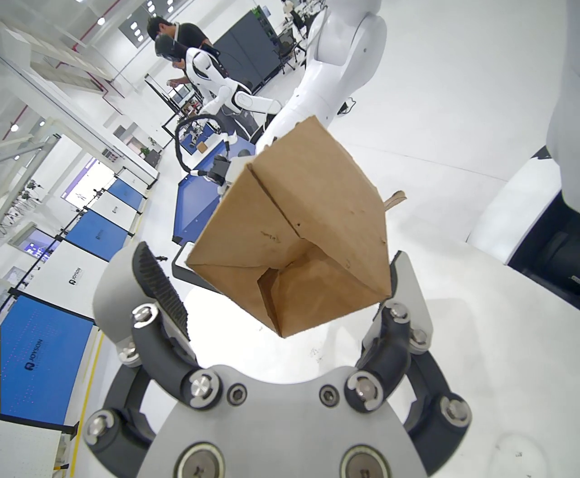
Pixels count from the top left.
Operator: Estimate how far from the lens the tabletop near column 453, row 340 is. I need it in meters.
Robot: It's about 0.256 m away.
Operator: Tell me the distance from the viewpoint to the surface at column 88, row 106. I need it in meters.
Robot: Looks like 6.842 m.
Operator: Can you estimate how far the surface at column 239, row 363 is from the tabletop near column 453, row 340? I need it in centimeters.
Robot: Around 35.6 cm, point to point.
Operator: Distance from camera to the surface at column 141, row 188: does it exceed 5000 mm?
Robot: yes
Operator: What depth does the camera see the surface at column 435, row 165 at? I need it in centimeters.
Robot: Depth: 125.6 cm.
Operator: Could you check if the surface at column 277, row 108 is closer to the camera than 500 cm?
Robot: yes
